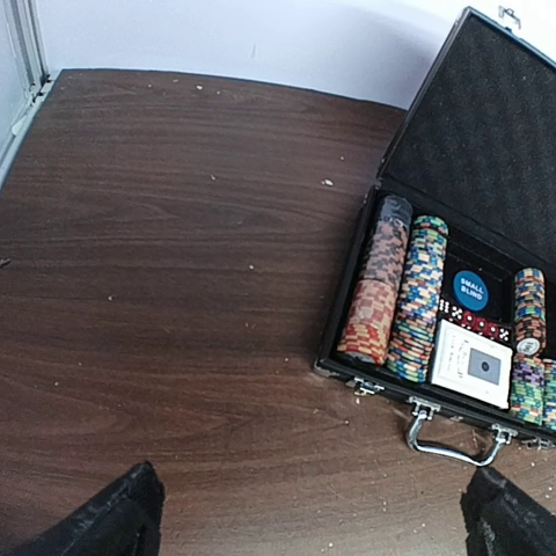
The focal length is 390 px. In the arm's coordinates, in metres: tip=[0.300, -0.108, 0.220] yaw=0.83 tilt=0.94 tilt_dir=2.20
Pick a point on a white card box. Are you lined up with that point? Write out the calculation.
White card box: pixel (472, 363)
Where the gripper would land if lowered vertically: (238, 482)
Error right in the picture ≈ 0.206 m
Error up in the picture ≈ 0.104 m
Picture right, in the arm's axes = (cos(yaw), sin(yaw)) = (cos(0.83), sin(0.83)) = (0.675, 0.738)
Picture up, in the arm's axes = (-sin(yaw), cos(yaw)) = (-0.738, 0.675)
Move = error right × picture right + error up × picture up = 0.206 × (0.675, 0.738) + 0.104 × (-0.738, 0.675) = (0.062, 0.222) m
New position = tip + move = (0.300, -0.108) + (0.062, 0.222) = (0.362, 0.114) m
Distance to move = √(0.062² + 0.222²) = 0.230 m
Lined up (within 0.02 m)? 0.230 ≥ 0.02, so no
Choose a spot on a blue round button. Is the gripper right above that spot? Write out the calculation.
Blue round button: pixel (470, 290)
Where the gripper would land if lowered vertically: (238, 482)
Error right in the picture ≈ 0.235 m
Error up in the picture ≈ 0.196 m
Picture right, in the arm's axes = (cos(yaw), sin(yaw)) = (cos(0.83), sin(0.83)) = (0.675, 0.738)
Picture up, in the arm's axes = (-sin(yaw), cos(yaw)) = (-0.738, 0.675)
Move = error right × picture right + error up × picture up = 0.235 × (0.675, 0.738) + 0.196 × (-0.738, 0.675) = (0.014, 0.306) m
New position = tip + move = (0.300, -0.108) + (0.014, 0.306) = (0.314, 0.198) m
Distance to move = √(0.014² + 0.306²) = 0.306 m
Lined up (within 0.02 m)? 0.306 ≥ 0.02, so no
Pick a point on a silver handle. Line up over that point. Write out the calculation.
Silver handle: pixel (452, 453)
Where the gripper would land if lowered vertically: (238, 482)
Error right in the picture ≈ 0.187 m
Error up in the picture ≈ 0.022 m
Picture right, in the arm's axes = (cos(yaw), sin(yaw)) = (cos(0.83), sin(0.83)) = (0.675, 0.738)
Picture up, in the arm's axes = (-sin(yaw), cos(yaw)) = (-0.738, 0.675)
Move = error right × picture right + error up × picture up = 0.187 × (0.675, 0.738) + 0.022 × (-0.738, 0.675) = (0.110, 0.153) m
New position = tip + move = (0.300, -0.108) + (0.110, 0.153) = (0.410, 0.045) m
Distance to move = √(0.110² + 0.153²) = 0.188 m
Lined up already (within 0.02 m)? 0.188 ≥ 0.02, so no
